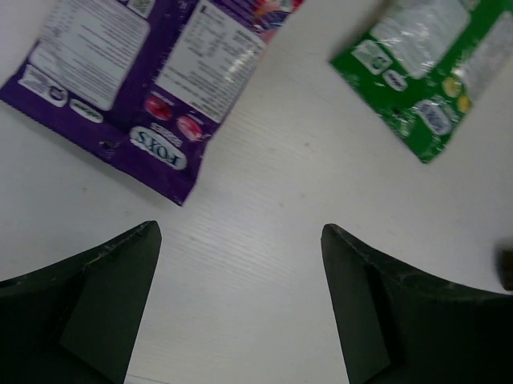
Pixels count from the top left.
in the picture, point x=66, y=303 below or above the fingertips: below
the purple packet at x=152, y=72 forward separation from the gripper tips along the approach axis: 10.4 centimeters
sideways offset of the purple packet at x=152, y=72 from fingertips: left 5.7 centimeters
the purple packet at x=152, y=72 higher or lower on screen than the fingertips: higher
